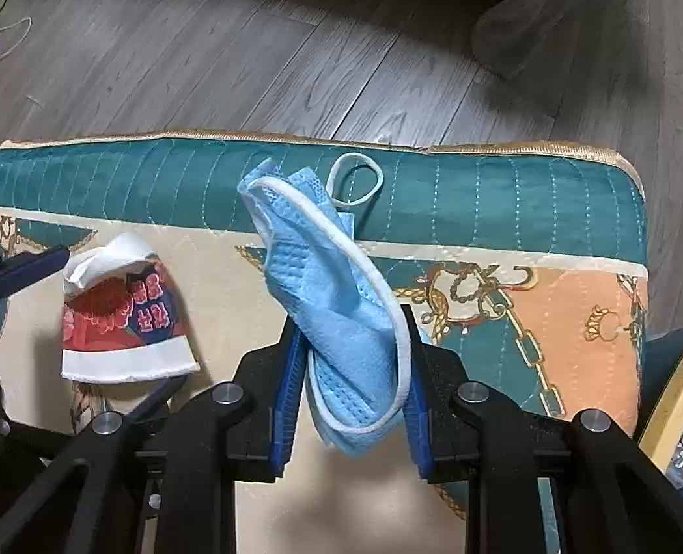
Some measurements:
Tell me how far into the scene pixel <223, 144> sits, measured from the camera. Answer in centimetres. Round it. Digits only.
21
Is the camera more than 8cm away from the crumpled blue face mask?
Yes
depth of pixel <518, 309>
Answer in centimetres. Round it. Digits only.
16
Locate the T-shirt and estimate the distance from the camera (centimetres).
T-shirt not visible
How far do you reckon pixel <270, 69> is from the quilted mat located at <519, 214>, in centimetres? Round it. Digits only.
45
